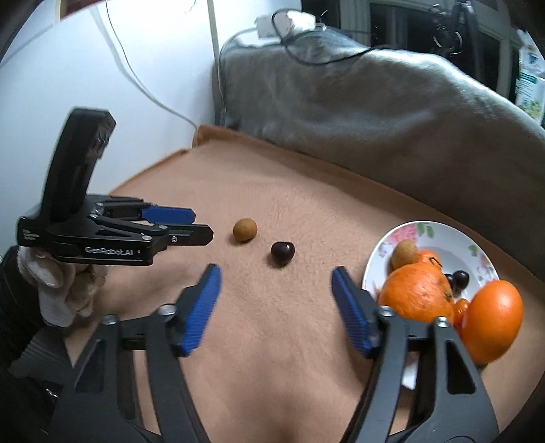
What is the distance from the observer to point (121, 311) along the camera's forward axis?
16.4 cm

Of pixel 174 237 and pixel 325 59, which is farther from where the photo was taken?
pixel 325 59

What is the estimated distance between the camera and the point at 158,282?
0.194 m

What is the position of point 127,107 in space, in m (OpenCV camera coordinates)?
(-0.258, -0.190, 0.266)

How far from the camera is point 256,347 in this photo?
0.484 feet

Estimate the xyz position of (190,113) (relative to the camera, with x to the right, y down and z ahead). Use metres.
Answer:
(-0.173, -0.210, 0.374)

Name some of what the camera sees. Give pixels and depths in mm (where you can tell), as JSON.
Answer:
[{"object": "longan", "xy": [244, 230], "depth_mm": 223}, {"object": "white cord", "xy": [148, 92]}, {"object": "cherry", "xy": [282, 253], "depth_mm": 200}, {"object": "blanket", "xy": [272, 340], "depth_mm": 151}]

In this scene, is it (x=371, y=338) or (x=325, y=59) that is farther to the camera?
(x=325, y=59)

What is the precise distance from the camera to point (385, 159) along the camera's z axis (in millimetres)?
221

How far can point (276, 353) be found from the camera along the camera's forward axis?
0.469 feet

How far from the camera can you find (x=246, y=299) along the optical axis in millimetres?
182

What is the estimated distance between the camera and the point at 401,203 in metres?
0.233

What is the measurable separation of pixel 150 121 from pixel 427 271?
0.451 meters

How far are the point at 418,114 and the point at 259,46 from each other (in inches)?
11.61

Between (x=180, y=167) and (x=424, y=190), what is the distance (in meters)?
0.394

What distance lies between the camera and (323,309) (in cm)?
16.9

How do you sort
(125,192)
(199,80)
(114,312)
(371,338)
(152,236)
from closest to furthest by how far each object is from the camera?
(371,338) → (152,236) → (114,312) → (125,192) → (199,80)

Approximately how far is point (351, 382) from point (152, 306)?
0.644 ft
